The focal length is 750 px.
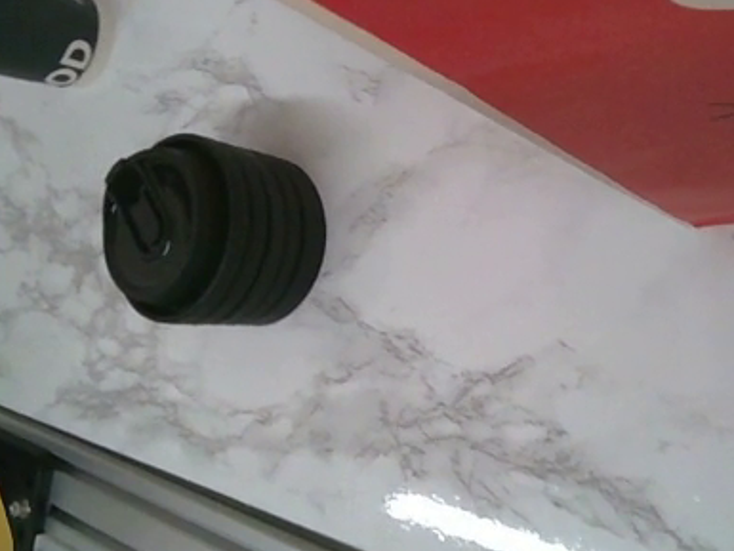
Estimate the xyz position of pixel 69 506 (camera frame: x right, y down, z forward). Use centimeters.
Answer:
(-18.7, 14.5, 48.0)

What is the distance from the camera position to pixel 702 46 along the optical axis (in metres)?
0.107

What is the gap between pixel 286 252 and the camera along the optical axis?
1.149 ft

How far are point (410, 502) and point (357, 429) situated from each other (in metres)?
0.041

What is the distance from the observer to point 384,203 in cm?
35.3

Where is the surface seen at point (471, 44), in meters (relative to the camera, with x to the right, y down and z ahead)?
(0.014, -0.031, 0.101)

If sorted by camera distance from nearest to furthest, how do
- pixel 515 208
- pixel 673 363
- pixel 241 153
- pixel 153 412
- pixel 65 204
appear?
pixel 673 363 < pixel 515 208 < pixel 241 153 < pixel 153 412 < pixel 65 204

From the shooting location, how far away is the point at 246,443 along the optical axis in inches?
15.43

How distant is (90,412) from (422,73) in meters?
0.421

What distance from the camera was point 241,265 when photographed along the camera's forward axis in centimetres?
33.1

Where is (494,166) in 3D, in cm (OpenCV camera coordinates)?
(5.5, -4.7, 32.0)

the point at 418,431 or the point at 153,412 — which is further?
the point at 153,412

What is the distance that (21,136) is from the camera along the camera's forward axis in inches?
21.58

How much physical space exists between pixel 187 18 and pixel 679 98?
38.1 cm

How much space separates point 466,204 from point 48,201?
0.329m

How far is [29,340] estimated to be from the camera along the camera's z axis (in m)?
0.519

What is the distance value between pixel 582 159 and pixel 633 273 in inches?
5.27

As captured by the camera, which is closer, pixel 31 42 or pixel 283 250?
pixel 283 250

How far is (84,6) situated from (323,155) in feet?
0.714

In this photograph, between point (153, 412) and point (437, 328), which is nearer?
point (437, 328)

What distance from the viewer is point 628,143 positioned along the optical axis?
154 mm

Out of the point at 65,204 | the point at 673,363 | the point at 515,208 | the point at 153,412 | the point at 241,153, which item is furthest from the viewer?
the point at 65,204

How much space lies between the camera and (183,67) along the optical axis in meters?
0.447
